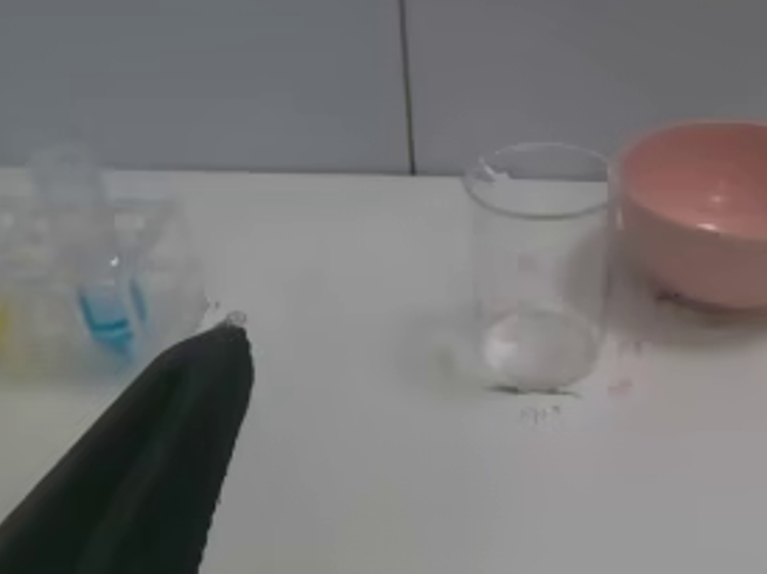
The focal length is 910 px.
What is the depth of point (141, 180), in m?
0.68
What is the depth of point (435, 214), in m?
0.64
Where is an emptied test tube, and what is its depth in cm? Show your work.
Pixel: (65, 172)
Endpoints: (55, 146), (125, 353)
Size in the image = √((125 − 55)² + (353 − 146)²) = 219 px
True size ≈ 10.9 cm
Distance = focal length × true size / size in the image = 910 × 10.9 / 219 = 45.3 cm
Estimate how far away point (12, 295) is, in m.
0.47
